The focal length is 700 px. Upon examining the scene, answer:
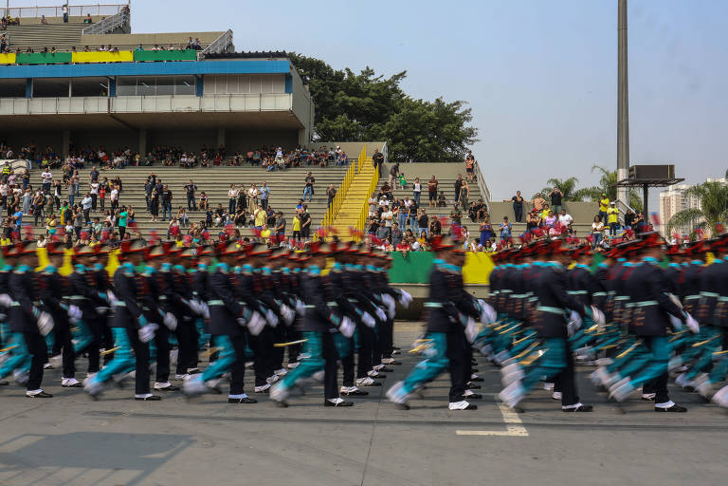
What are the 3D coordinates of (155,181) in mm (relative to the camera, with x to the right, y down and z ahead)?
(-9127, -2682, 30828)

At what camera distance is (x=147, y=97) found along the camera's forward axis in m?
37.9

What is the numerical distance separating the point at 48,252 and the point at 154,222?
18.8 m

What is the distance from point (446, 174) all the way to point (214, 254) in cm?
2571

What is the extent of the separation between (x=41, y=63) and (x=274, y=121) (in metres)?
13.6

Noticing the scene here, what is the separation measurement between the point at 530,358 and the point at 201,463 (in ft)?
15.7

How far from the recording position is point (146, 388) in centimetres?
922

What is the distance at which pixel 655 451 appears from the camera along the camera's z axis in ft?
21.1

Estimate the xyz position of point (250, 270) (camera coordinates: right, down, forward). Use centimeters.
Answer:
(-152, 36, 942)

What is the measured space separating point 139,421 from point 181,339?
2862 millimetres

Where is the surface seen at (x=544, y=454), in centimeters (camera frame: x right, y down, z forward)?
(164, 192, 638)

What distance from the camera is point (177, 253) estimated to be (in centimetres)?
1015

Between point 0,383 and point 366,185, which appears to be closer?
point 0,383

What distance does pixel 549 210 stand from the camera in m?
25.4

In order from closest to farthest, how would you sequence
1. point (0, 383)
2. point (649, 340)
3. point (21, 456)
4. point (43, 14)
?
1. point (21, 456)
2. point (649, 340)
3. point (0, 383)
4. point (43, 14)

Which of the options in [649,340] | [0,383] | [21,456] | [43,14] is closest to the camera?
[21,456]

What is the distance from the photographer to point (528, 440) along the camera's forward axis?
6871 millimetres

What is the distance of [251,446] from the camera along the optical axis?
668 centimetres

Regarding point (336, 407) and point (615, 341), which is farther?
point (615, 341)

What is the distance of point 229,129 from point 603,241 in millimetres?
26542

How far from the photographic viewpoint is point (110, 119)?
3916 cm

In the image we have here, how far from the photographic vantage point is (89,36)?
4494 centimetres

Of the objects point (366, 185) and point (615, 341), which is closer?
point (615, 341)
